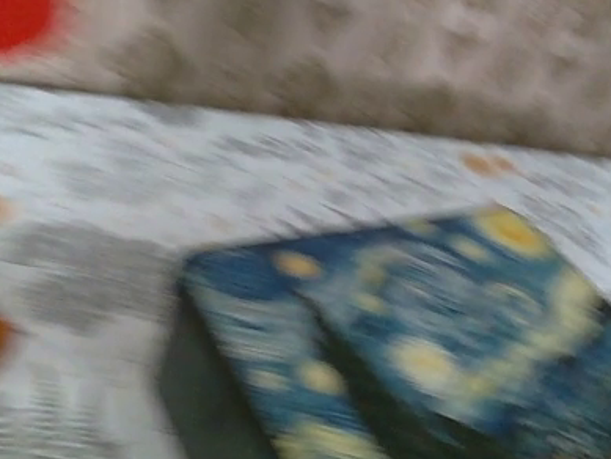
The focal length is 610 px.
### Is point 541,19 at a shallower depth than point 379,283? (yes/no)
no

### How far back from the lens is point 261,411, in millimeters? Leave out the unit.
221

### From where the camera is, is point 517,349 the more distant one compared to point 358,65? (yes/no)
no

